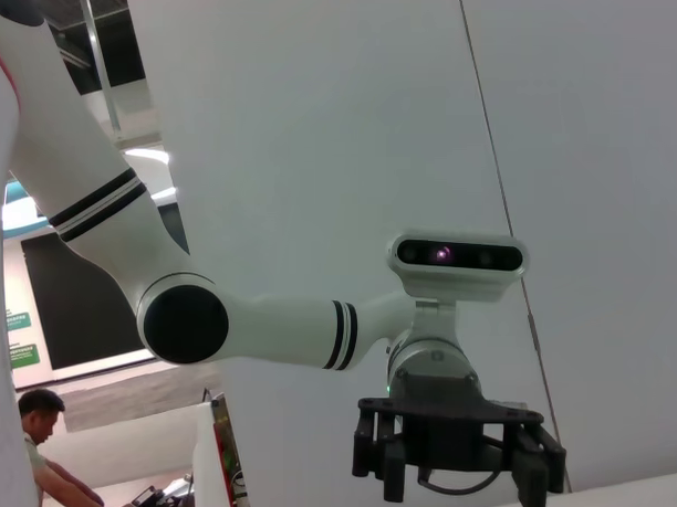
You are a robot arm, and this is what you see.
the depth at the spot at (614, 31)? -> 73.8 centimetres.
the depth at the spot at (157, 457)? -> 355.5 centimetres.
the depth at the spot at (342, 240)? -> 78.4 centimetres.
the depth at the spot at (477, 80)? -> 75.9 centimetres.
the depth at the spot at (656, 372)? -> 75.4 centimetres.
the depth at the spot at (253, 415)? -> 80.4 centimetres.
